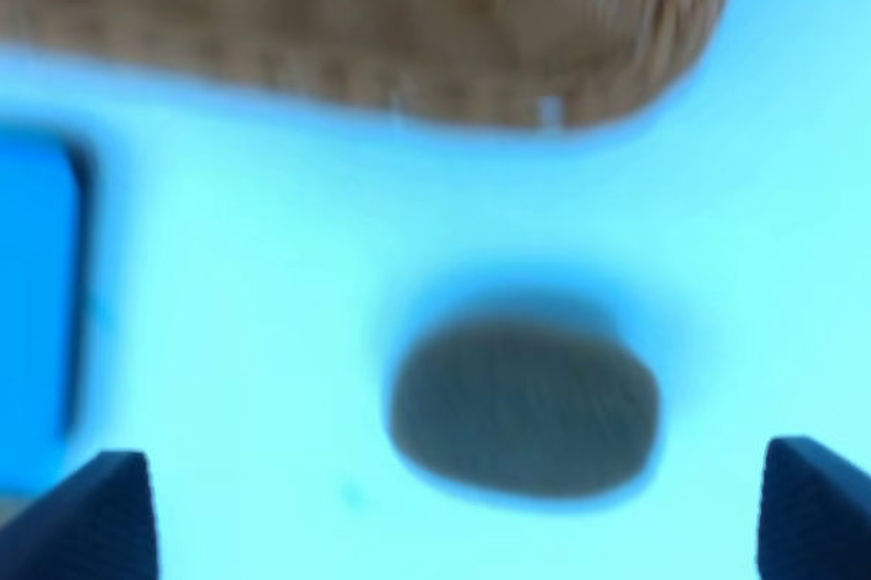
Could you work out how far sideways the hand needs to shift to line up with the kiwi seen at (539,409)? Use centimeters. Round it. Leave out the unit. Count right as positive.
3
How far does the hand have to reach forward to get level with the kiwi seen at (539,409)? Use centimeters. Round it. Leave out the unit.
12
